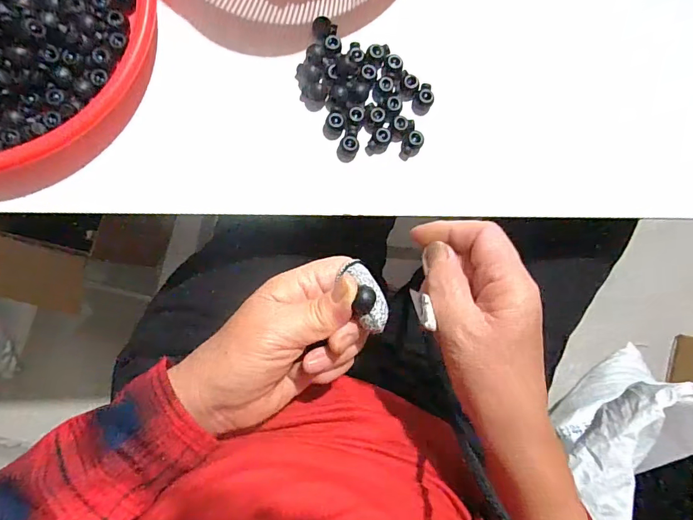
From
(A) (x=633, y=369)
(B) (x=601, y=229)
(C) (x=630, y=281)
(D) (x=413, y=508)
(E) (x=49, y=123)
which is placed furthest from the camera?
(C) (x=630, y=281)

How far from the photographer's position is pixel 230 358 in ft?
0.785

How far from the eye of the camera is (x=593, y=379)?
33.03 inches

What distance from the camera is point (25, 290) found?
0.749 m

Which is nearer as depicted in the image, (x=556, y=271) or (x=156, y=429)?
(x=156, y=429)

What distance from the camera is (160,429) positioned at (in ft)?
0.802

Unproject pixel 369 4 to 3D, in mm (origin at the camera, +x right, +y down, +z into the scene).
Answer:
(18, -206, 340)

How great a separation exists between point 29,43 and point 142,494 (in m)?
0.299

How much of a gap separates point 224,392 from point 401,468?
132mm

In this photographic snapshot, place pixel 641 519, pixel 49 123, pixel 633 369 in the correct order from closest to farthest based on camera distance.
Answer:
pixel 49 123 < pixel 641 519 < pixel 633 369

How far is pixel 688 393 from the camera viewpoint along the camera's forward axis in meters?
0.478

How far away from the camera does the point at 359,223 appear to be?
1.429 feet

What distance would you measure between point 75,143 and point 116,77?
54 millimetres

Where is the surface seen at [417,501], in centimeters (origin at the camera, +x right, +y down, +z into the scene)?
(4.4, 15.1, 27.0)

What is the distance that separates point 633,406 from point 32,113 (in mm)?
647

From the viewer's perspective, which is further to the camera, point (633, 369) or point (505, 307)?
point (633, 369)

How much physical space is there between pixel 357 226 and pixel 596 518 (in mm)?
448

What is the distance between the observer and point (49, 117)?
0.974 ft

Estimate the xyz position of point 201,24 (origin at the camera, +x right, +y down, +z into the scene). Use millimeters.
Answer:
(-113, -183, 328)

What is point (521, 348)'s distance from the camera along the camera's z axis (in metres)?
0.231

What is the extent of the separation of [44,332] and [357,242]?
0.686 meters

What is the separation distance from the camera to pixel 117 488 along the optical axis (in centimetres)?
24.6
